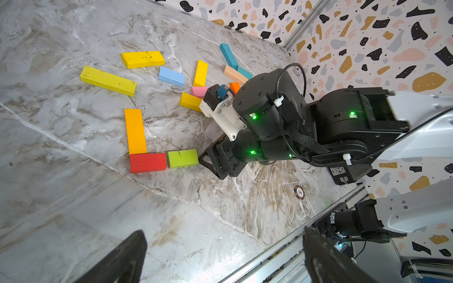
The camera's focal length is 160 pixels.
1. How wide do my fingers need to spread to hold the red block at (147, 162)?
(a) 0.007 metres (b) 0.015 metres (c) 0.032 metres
(c)
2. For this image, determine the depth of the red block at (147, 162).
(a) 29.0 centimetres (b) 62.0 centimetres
(a)
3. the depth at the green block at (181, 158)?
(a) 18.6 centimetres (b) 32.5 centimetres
(b)
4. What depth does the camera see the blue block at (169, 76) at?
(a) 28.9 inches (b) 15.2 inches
(b)
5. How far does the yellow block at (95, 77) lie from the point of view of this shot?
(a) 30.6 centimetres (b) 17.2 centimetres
(a)
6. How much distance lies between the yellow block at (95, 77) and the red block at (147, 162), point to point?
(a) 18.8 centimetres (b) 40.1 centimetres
(a)
